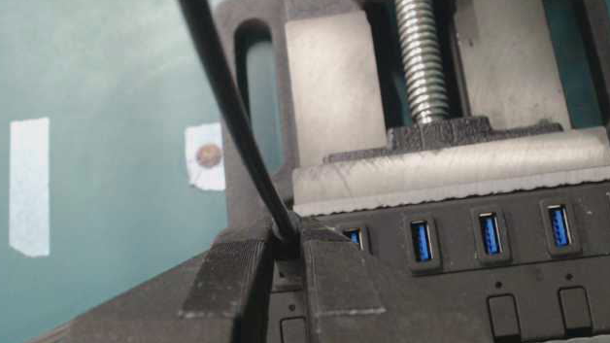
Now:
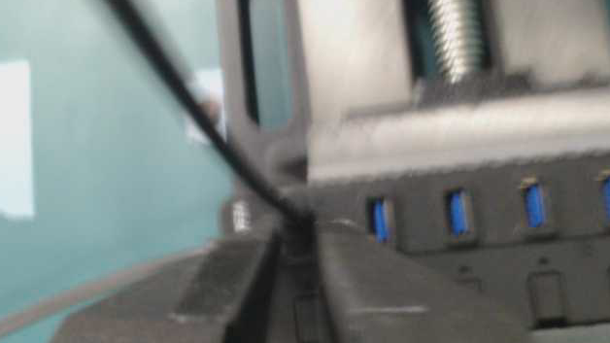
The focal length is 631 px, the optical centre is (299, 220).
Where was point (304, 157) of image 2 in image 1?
[291, 197]
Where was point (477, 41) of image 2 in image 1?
[441, 96]
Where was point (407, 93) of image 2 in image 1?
[381, 141]
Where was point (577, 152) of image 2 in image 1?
[528, 189]
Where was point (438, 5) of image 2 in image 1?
[410, 65]
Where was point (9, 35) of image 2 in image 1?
[33, 94]
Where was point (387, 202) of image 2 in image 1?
[361, 234]
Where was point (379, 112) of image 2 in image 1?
[355, 156]
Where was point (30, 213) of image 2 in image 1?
[46, 251]
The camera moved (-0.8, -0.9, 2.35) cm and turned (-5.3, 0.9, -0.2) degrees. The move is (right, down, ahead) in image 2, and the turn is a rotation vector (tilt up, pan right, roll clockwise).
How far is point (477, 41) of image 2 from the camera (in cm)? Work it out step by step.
In image 1: (441, 96)
Lens distortion: small
Without the rotation = (441, 96) rotated by (5.3, -0.9, 0.2) degrees = (434, 35)
Parallax in x = 434 - 477 = -43 px
Pixels from centre = 434 - 299 = 135 px
Depth = (focal length · move right - pixels from centre · move ahead) / parallax = (631 · (-0.8) - 135 · 2.35) / (-43) = (-504.8 - 317.25) / (-43) = -822.05 / (-43) = 19.1 cm
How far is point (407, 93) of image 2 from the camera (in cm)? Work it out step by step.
In image 1: (381, 141)
Lens distortion: small
Without the rotation = (381, 141) rotated by (5.3, -0.9, 0.2) degrees = (373, 81)
Parallax in x = 373 - 407 = -34 px
Pixels from centre = 373 - 299 = 74 px
Depth = (focal length · move right - pixels from centre · move ahead) / parallax = (631 · (-0.8) - 74 · 2.35) / (-34) = (-504.8 - 173.9) / (-34) = -678.7 / (-34) = 20.0 cm
